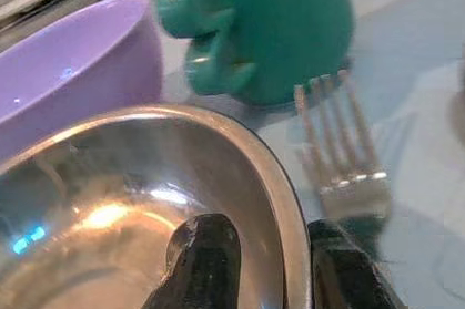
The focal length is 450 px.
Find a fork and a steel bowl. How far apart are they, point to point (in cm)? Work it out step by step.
Fork: pixel (345, 172), depth ≈ 15.8 cm
Steel bowl: pixel (7, 300), depth ≈ 17.8 cm
Offset across the image ≈ 13.7 cm
Depth offset = 17.8 - 15.8 = 2.0 cm
Total distance = sqrt(offset across the image^2 + depth offset^2) = sqrt(13.7^2 + 2.0^2) = 13.8 cm
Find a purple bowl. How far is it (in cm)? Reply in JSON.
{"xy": [93, 62], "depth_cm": 18.4}
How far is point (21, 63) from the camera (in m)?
0.286
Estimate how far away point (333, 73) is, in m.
0.209
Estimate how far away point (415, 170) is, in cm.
15.5
